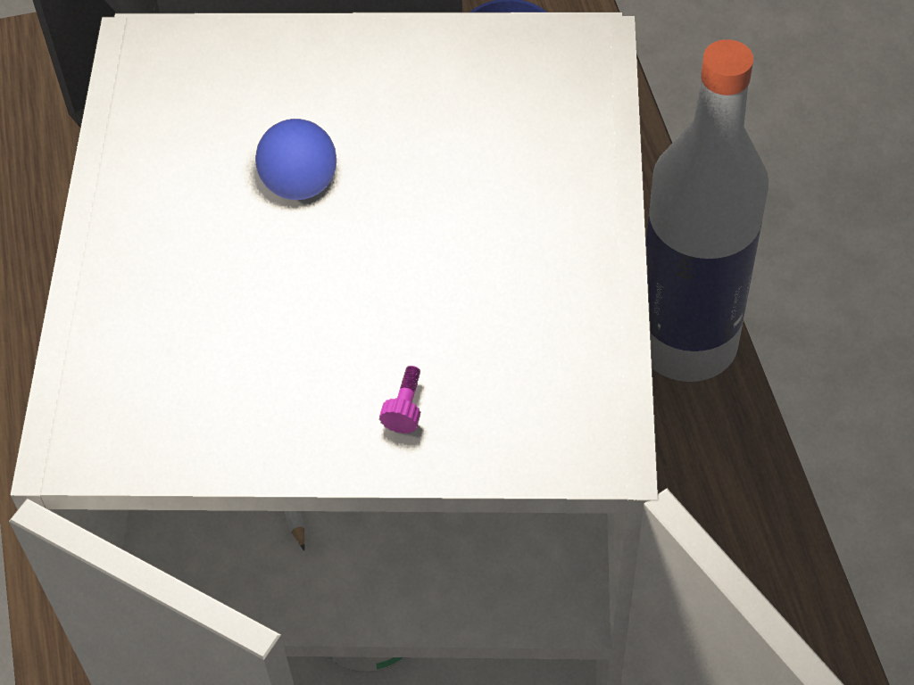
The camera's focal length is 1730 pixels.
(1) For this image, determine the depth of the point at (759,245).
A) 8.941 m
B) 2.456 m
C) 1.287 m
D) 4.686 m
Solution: B
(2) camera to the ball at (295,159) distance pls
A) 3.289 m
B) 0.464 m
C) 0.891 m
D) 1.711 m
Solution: C
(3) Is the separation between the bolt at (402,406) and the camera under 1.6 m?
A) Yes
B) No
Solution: A
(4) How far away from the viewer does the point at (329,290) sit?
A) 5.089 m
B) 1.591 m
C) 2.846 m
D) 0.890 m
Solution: D
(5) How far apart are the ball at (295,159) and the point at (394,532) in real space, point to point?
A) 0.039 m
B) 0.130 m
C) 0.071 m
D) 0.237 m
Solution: D
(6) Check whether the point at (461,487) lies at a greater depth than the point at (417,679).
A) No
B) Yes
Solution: A
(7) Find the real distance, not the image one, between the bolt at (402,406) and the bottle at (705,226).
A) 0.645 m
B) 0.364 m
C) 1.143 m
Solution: B
